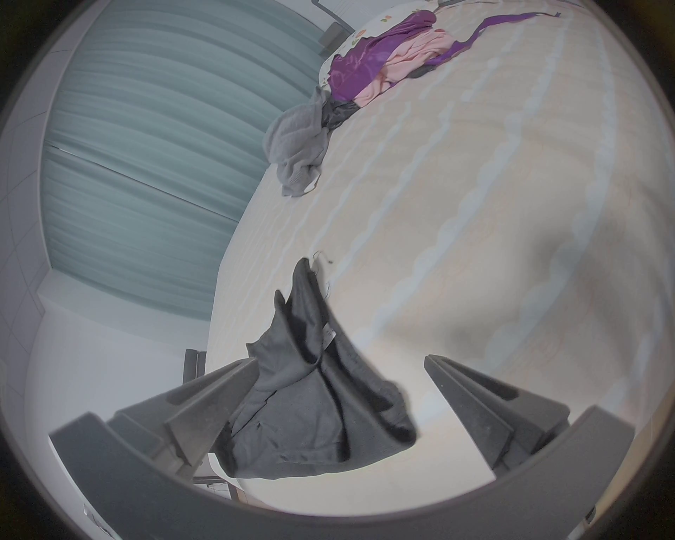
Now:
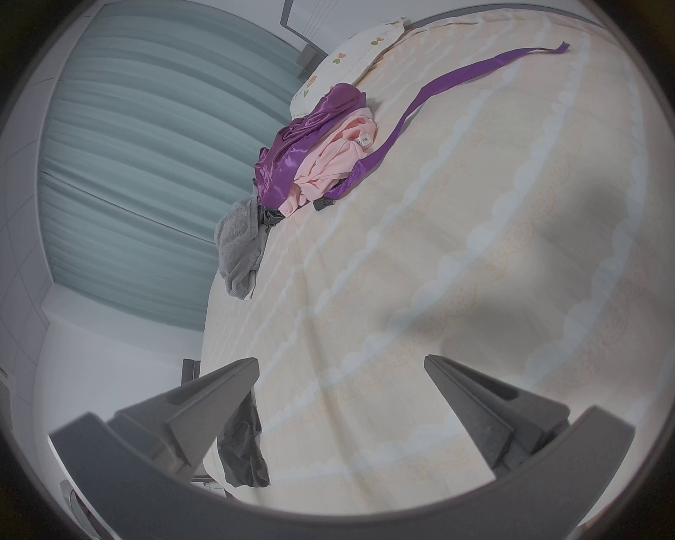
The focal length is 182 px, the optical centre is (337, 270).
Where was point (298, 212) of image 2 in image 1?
[381, 95]
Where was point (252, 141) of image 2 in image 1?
[273, 110]
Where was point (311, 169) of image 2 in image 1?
[408, 50]
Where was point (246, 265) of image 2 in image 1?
[308, 156]
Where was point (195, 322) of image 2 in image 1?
[200, 310]
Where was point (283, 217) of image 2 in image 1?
[357, 108]
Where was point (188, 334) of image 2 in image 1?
[192, 323]
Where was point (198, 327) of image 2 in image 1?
[203, 315]
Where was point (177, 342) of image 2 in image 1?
[179, 331]
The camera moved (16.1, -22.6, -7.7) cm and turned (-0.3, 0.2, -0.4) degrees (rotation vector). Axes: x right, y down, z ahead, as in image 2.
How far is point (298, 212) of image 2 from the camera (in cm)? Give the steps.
Match in image 1: (381, 95)
Lens distortion: too large to triangulate
Depth: about 33.3 cm
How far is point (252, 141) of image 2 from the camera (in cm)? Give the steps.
Match in image 1: (273, 110)
Lens distortion: too large to triangulate
Depth: about 108.6 cm
